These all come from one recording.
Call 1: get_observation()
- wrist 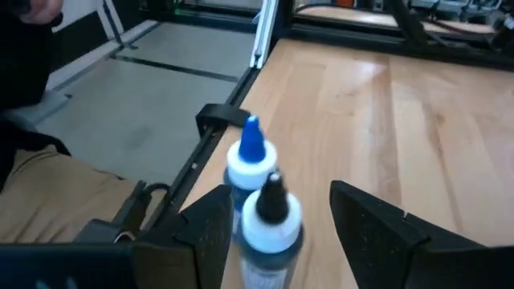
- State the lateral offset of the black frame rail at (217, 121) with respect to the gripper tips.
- 58 millimeters to the left.
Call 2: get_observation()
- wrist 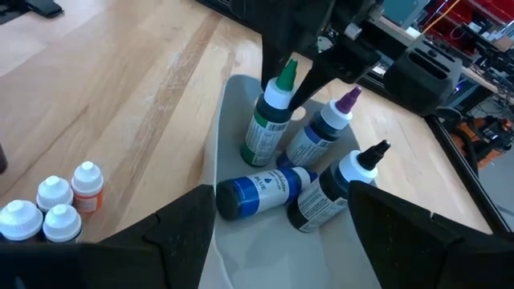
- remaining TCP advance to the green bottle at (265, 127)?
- 128 millimeters.
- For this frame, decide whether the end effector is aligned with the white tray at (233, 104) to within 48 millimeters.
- Yes.
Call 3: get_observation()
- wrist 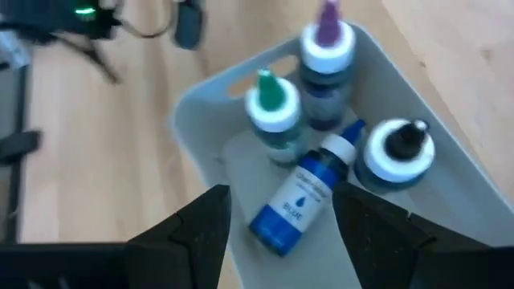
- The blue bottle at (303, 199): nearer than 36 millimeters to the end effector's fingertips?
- No.
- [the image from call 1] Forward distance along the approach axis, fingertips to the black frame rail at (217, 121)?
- 195 millimeters.
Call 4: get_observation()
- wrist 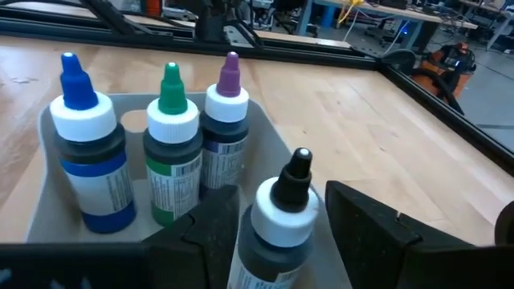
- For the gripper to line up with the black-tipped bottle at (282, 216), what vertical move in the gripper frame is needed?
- 3 millimeters down.
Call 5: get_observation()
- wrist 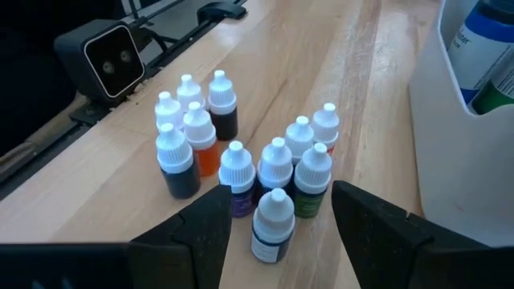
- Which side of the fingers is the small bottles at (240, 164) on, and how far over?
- 18 millimeters to the left.
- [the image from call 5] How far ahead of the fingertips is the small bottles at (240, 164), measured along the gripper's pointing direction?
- 10 millimeters.
